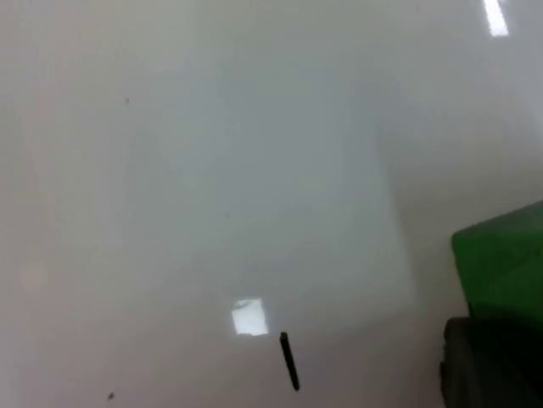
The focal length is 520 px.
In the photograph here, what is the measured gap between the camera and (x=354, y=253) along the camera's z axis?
12.3 cm

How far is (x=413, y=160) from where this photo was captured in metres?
0.13

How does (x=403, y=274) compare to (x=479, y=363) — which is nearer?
(x=479, y=363)

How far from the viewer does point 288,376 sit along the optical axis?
11.4cm

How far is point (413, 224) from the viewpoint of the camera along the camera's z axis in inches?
5.14

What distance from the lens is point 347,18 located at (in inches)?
5.11

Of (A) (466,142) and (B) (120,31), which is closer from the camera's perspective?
(B) (120,31)

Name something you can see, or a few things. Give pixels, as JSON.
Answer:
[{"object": "green cube", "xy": [500, 265]}]

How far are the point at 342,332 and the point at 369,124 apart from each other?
0.167ft

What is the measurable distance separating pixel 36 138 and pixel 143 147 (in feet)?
0.07

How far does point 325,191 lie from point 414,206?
2.5cm

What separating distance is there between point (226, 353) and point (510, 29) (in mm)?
120

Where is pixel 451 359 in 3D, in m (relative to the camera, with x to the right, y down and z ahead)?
(0.038, 0.032, 0.113)

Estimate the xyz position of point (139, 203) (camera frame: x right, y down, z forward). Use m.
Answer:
(-0.027, -0.002, 0.105)

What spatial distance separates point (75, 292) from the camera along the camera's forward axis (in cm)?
9.9

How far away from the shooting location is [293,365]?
115 mm

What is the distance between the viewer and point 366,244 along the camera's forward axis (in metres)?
0.12
